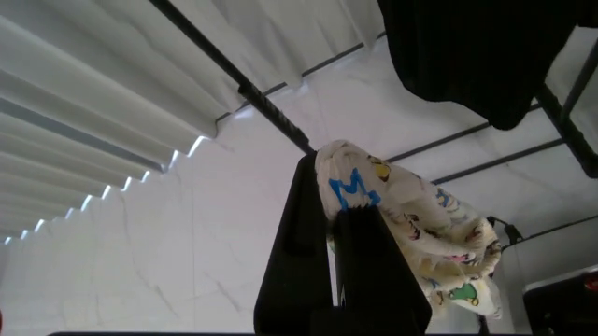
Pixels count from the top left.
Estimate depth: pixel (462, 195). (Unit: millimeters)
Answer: I'd estimate 1035 mm.
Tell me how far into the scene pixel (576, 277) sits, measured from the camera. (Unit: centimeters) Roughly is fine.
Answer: Close to 65 cm.
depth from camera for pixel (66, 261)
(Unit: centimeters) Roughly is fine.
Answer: About 187 cm.
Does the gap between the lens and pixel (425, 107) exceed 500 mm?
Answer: Yes
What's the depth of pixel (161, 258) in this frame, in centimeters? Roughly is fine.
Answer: Looks like 155 cm.
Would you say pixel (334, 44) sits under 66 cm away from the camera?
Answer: No
